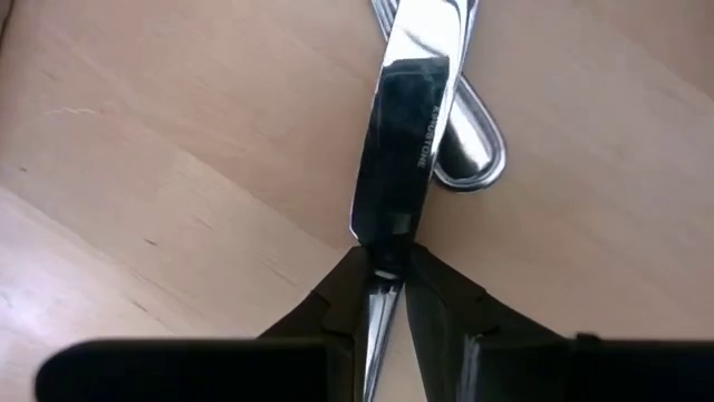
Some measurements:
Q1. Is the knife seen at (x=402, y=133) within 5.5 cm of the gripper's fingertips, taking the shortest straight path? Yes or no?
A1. Yes

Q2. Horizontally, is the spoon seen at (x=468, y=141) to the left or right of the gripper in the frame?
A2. Right

